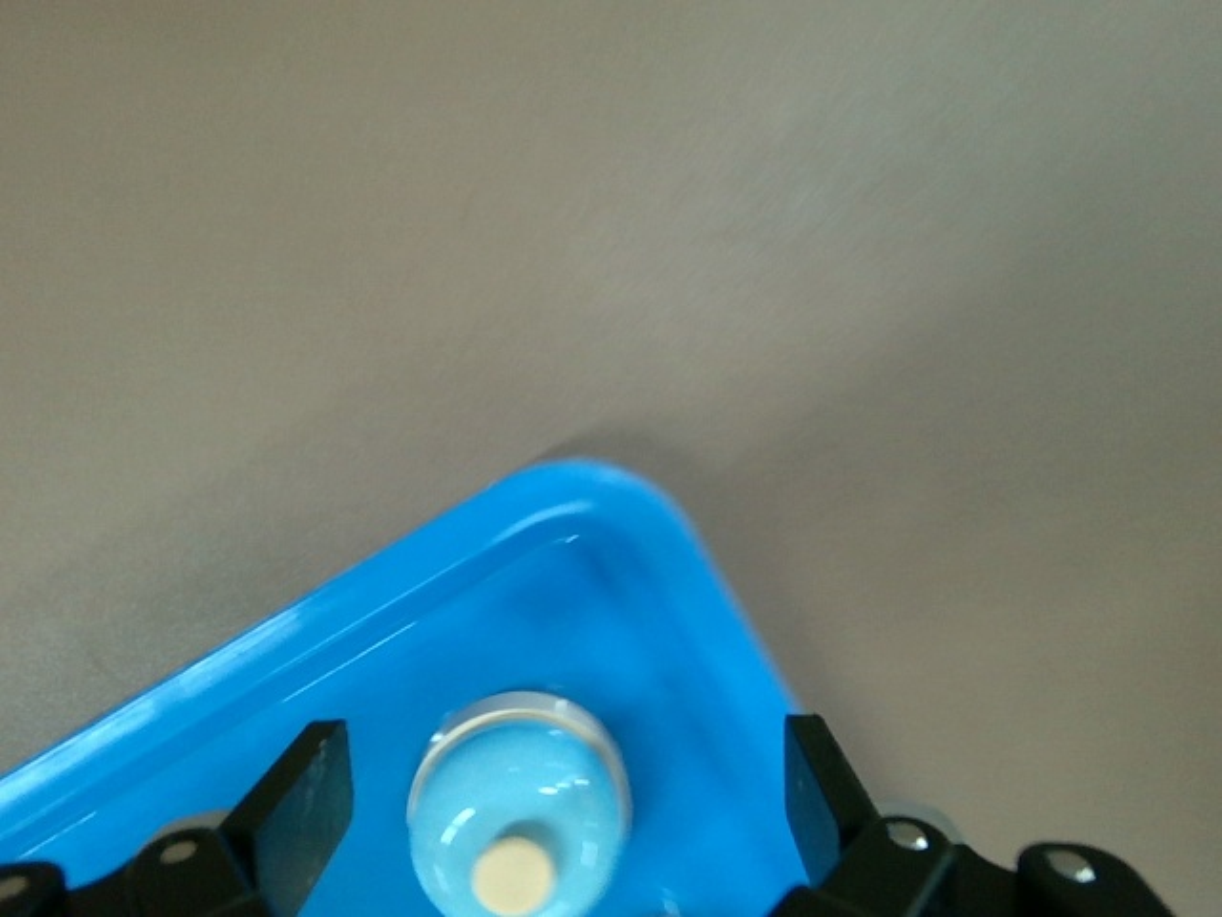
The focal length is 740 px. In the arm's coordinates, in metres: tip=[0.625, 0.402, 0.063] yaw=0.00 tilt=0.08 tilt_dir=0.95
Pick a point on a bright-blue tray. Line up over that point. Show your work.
Bright-blue tray: pixel (566, 583)
Spot straight below the gripper: (568, 646)
Error right in the picture ≈ -0.001 m
Error up in the picture ≈ 0.020 m
Picture right, in the arm's axes = (cos(yaw), sin(yaw)) = (cos(0.00), sin(0.00)) = (1.000, 0.000)
Picture up, in the arm's axes = (-sin(yaw), cos(yaw)) = (0.000, 1.000)
Move = error right × picture right + error up × picture up = -0.001 × (1.000, 0.000) + 0.020 × (0.000, 1.000) = (-0.001, 0.020) m
Goal = tip + move = (0.625, 0.402) + (-0.001, 0.020) = (0.624, 0.422) m
Distance to move = √((-0.001)² + 0.020²) = 0.02002 m
Lined up before moving (within 0.02 m)? 0.02002 ≥ 0.02, so no
